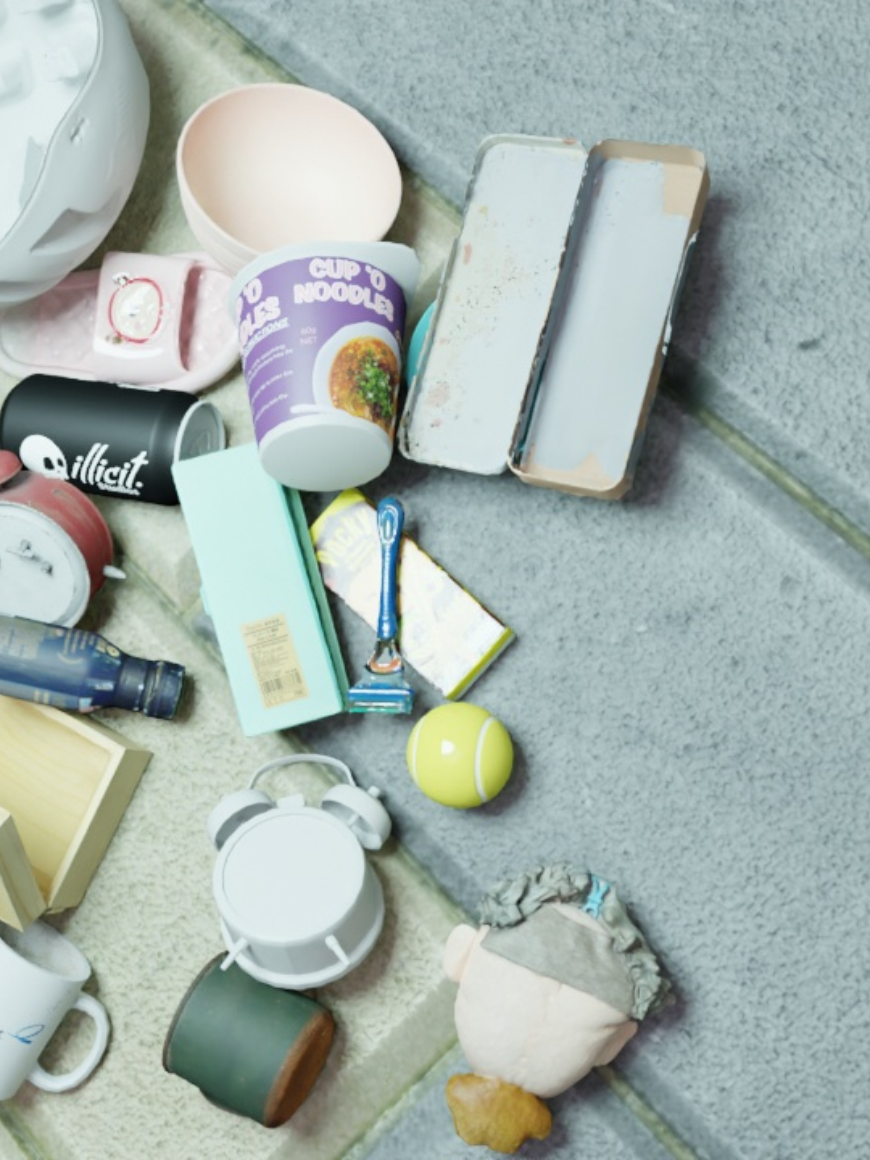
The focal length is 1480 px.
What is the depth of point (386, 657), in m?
0.937
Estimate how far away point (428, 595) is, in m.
0.956
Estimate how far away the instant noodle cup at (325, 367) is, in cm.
93.9
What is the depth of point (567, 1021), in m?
0.836
